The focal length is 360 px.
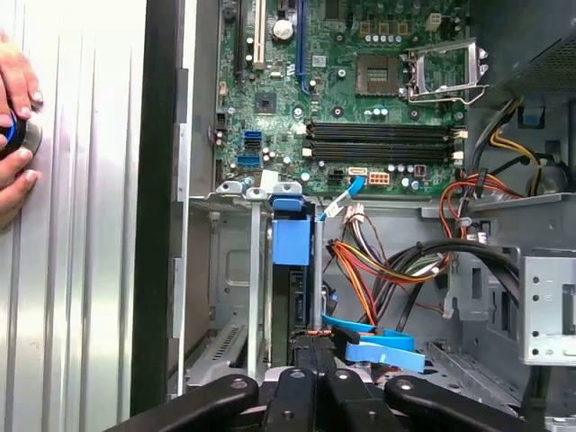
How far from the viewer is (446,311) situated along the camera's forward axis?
11.85 inches

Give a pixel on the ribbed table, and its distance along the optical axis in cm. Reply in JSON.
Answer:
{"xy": [82, 271], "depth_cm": 36.9}

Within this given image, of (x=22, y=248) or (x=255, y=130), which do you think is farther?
(x=22, y=248)

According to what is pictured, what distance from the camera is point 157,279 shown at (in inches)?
7.58

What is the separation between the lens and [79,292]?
368mm

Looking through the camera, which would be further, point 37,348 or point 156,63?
point 37,348

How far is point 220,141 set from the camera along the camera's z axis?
1.119 ft

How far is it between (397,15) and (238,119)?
0.19 m

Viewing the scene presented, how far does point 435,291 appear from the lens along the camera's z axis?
14.02 inches

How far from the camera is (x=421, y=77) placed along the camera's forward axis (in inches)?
13.40

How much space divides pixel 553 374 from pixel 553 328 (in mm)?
37

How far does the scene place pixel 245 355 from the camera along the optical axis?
10.85 inches

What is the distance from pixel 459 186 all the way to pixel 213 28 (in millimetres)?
282

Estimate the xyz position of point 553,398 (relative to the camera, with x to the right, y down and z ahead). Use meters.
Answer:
(0.160, 0.108, 0.213)

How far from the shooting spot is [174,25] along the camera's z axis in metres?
0.20

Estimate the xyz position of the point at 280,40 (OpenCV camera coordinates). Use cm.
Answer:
(-0.7, -17.8, 35.1)

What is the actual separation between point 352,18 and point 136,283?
12.40 inches

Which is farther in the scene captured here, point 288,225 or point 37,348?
point 37,348
